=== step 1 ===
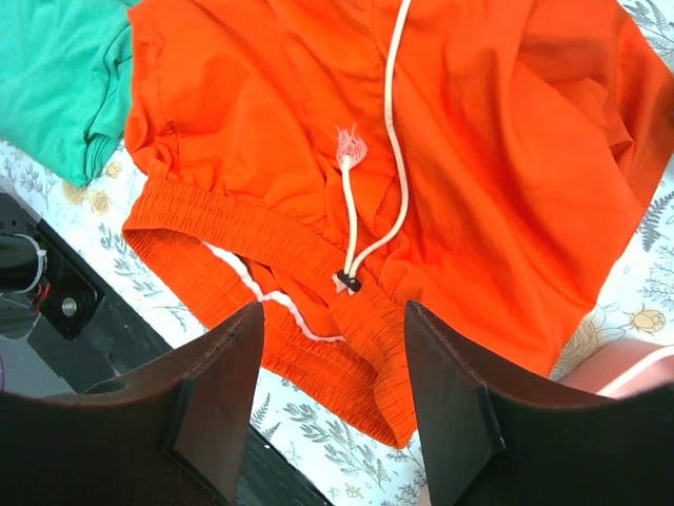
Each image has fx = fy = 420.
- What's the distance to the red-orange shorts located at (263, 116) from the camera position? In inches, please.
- 13.3 in.
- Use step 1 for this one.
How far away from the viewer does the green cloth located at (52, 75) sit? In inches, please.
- 17.2 in.
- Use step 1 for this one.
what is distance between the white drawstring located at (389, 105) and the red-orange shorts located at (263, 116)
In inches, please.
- 4.3 in.
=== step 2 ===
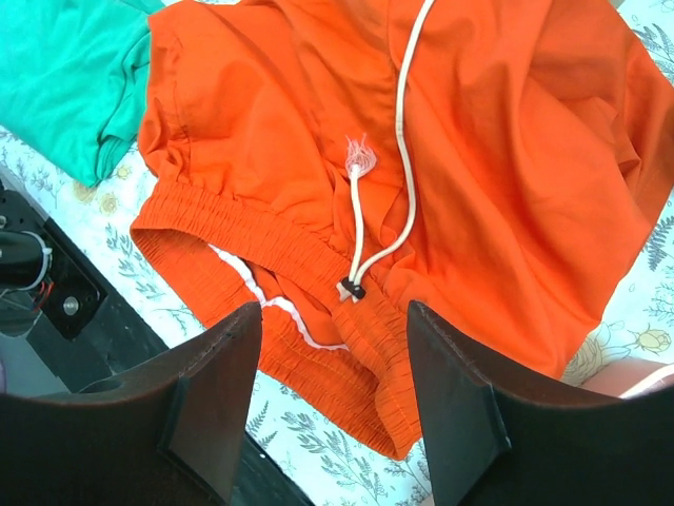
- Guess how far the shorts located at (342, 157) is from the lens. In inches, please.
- 13.8 in.
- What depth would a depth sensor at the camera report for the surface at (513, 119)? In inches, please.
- 9.8 in.
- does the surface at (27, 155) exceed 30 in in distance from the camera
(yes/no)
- No.
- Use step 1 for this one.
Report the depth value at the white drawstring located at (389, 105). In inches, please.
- 11.5 in.
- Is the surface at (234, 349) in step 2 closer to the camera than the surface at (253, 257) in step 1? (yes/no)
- Yes.
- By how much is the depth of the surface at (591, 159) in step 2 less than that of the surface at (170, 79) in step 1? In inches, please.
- 3.3 in.
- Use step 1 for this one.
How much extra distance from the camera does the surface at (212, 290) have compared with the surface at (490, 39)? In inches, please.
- 4.2 in.
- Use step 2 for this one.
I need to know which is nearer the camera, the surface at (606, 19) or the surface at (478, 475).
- The surface at (478, 475).
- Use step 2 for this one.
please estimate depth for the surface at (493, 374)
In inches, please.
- 3.2 in.
